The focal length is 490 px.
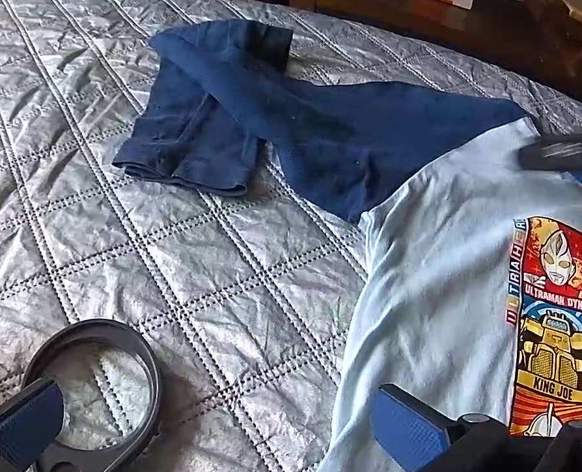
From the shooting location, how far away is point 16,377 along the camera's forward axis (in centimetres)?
20.7

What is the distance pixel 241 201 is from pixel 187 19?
0.25 metres

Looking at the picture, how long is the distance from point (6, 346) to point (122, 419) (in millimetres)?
75

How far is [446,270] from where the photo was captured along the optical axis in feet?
0.90

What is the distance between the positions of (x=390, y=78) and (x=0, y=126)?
1.092 ft

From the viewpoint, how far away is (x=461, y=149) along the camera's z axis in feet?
1.18

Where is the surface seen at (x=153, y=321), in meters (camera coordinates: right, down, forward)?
(-0.070, 0.043, 0.240)

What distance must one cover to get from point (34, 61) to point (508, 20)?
3.291ft

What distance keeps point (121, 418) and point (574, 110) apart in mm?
525

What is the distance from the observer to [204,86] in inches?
13.85

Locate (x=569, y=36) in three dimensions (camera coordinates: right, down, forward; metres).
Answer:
(0.612, -0.434, 0.866)

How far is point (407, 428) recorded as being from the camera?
116 millimetres

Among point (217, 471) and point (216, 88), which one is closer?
point (217, 471)

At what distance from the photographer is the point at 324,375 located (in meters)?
0.24

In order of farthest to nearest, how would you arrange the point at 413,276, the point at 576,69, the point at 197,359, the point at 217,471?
the point at 576,69
the point at 413,276
the point at 197,359
the point at 217,471

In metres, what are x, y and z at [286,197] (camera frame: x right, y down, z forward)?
(-0.002, -0.024, 0.311)

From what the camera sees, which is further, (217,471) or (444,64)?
(444,64)

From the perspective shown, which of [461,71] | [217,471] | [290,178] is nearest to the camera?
[217,471]

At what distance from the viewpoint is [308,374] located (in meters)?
0.24

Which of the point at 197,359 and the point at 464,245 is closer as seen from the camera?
the point at 197,359

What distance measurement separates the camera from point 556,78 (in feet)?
2.86

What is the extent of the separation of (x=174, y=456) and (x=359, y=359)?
102mm

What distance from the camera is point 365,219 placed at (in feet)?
0.99
